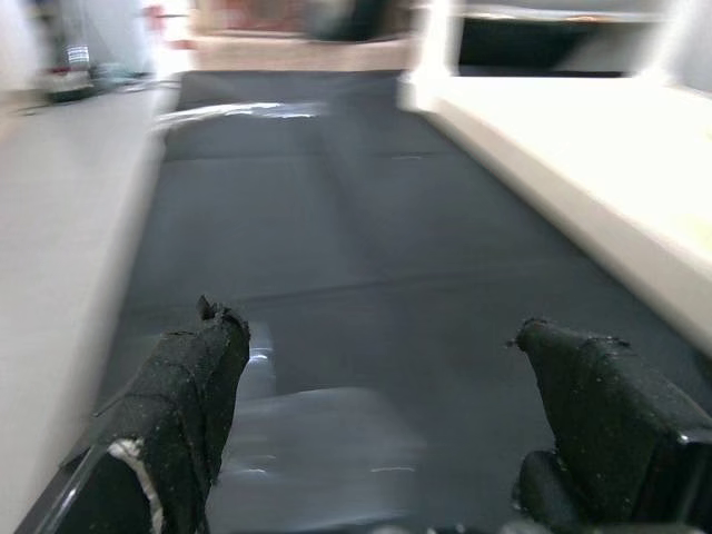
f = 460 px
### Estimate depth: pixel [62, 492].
53 millimeters.

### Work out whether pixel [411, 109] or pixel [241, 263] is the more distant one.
Pixel [411, 109].

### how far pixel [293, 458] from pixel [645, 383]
146 millimeters.

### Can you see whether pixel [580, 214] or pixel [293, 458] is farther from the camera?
Pixel [580, 214].

